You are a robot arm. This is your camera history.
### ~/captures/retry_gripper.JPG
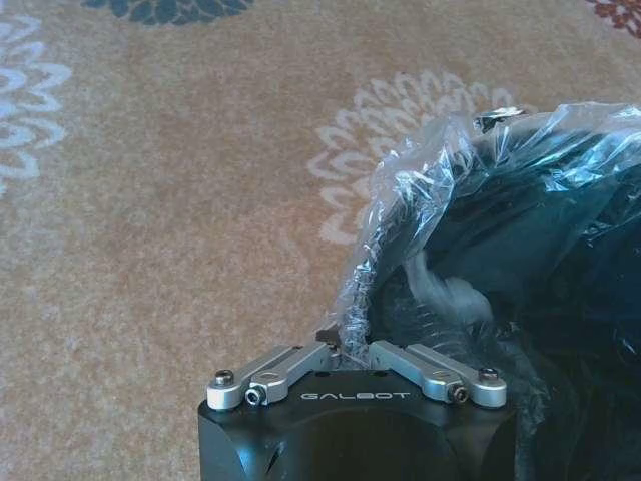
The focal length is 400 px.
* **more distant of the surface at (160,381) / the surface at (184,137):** surface at (184,137)
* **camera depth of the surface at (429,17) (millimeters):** 696
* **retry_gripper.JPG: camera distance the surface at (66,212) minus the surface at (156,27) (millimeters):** -132
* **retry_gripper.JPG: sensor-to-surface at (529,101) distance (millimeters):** 657
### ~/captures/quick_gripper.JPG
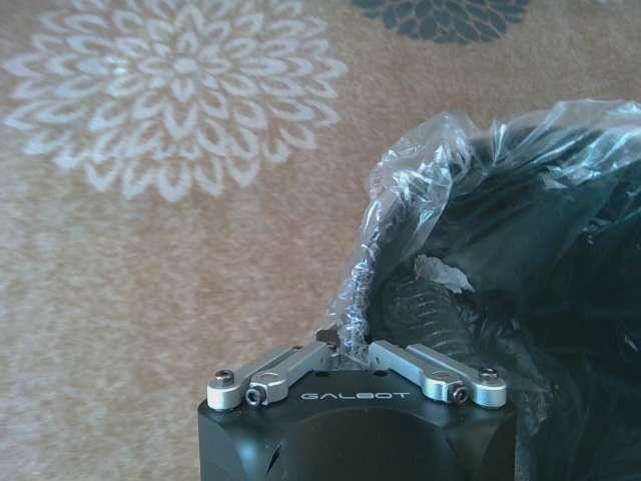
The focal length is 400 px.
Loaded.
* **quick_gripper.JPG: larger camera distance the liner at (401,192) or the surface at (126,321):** surface at (126,321)
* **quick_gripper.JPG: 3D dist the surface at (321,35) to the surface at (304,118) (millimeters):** 170
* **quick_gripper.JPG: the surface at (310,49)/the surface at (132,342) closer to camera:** surface at (132,342)
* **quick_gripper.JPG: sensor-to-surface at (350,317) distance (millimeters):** 179
